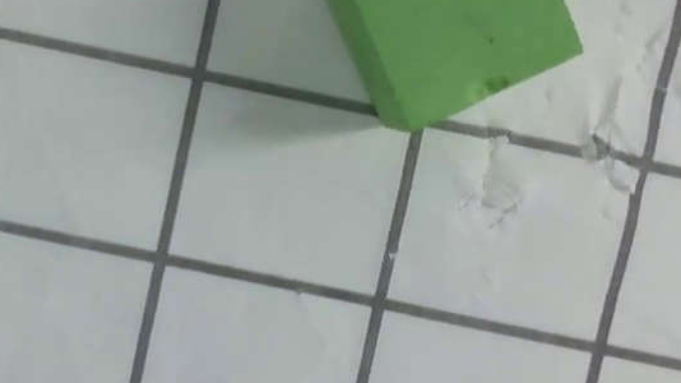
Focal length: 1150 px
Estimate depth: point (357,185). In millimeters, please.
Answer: I'd estimate 250 mm.
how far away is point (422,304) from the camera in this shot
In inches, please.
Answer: Roughly 9.9 in.
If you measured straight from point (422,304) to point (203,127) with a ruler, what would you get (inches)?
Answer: It's about 2.4 in.
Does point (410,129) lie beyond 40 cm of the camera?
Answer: No
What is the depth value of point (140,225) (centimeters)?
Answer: Around 24.5 cm.
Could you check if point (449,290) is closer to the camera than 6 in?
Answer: No
